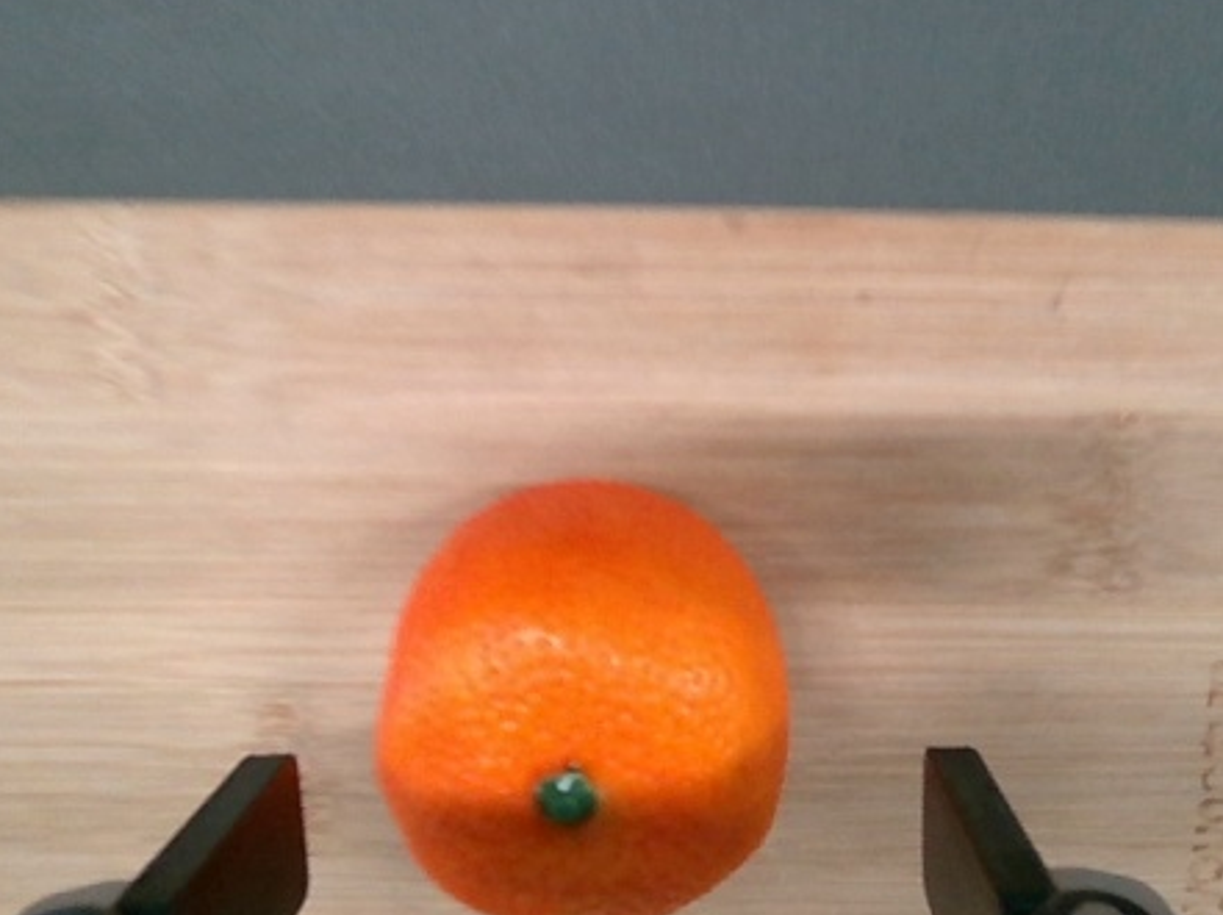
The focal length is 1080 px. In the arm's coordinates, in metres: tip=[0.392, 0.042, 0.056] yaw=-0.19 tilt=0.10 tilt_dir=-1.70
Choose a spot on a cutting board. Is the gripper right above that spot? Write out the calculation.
Cutting board: pixel (131, 461)
Going straight down, the gripper lands at: (617, 823)
Gap right in the image: about -0.093 m
Gap up in the image: about 0.047 m
Image right, in the arm's axes = (cos(yaw), sin(yaw)) = (cos(-0.19), sin(-0.19)) = (0.982, -0.189)
Image up, in the arm's axes = (-sin(yaw), cos(yaw)) = (0.189, 0.982)
Move = gap right * image right + gap up * image up = -0.093 * (0.982, -0.189) + 0.047 * (0.189, 0.982) = (-0.082, 0.064) m
Goal = tip + move = (0.392, 0.042) + (-0.082, 0.064) = (0.310, 0.106) m
Distance to move = sqrt((-0.082)^2 + 0.064^2) = 0.104 m
Lined up (within 0.02 m)? 0.104 >= 0.02, so no
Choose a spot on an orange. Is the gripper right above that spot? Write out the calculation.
Orange: pixel (580, 736)
Going straight down, the gripper lands at: (617, 823)
Gap right in the image: about -0.004 m
Gap up in the image: about 0.021 m
Image right, in the arm's axes = (cos(yaw), sin(yaw)) = (cos(-0.19), sin(-0.19)) = (0.982, -0.189)
Image up, in the arm's axes = (-sin(yaw), cos(yaw)) = (0.189, 0.982)
Move = gap right * image right + gap up * image up = -0.004 * (0.982, -0.189) + 0.021 * (0.189, 0.982) = (0.000, 0.021) m
Goal = tip + move = (0.392, 0.042) + (0.000, 0.021) = (0.392, 0.063) m
Distance to move = sqrt(0.000^2 + 0.021^2) = 0.021 m
Lined up (within 0.02 m)? 0.021 >= 0.02, so no
